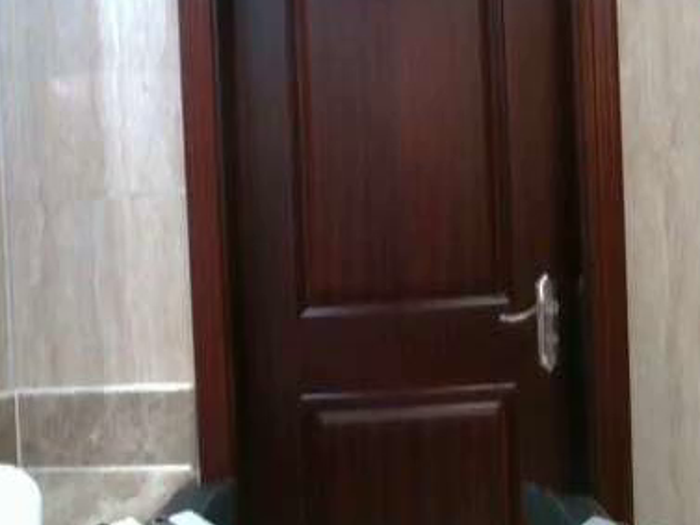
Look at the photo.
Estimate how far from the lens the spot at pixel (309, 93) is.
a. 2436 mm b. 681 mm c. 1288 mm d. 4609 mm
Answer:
c. 1288 mm
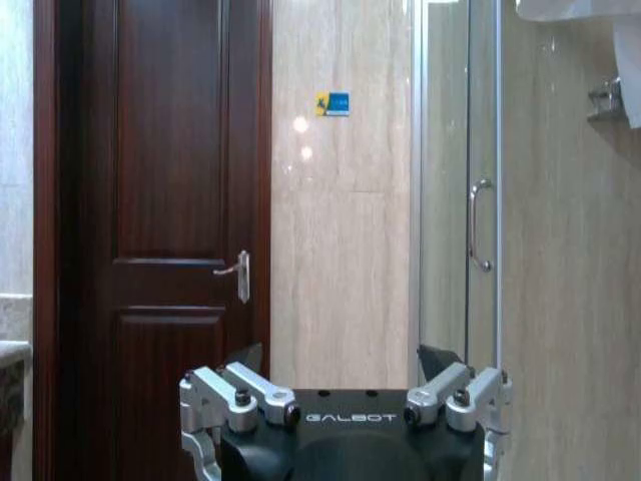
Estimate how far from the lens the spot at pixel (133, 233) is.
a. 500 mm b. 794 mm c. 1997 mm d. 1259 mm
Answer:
d. 1259 mm
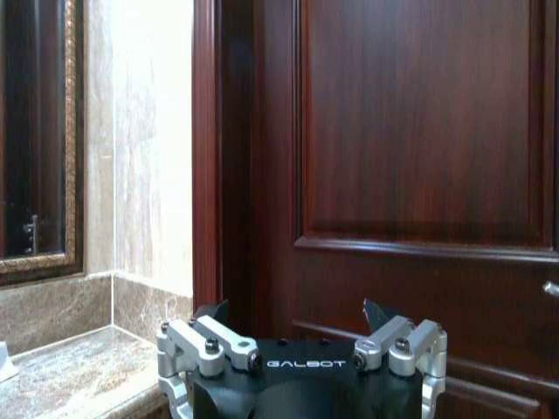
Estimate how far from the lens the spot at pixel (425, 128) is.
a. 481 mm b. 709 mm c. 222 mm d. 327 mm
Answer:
a. 481 mm
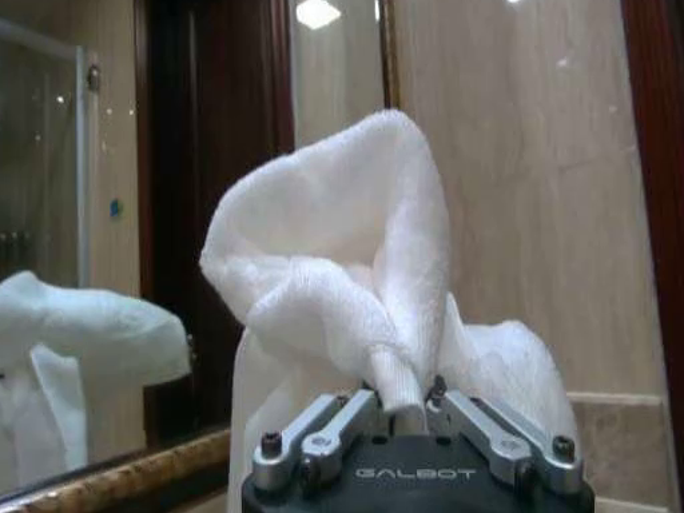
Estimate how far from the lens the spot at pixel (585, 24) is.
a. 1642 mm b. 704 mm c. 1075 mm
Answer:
b. 704 mm
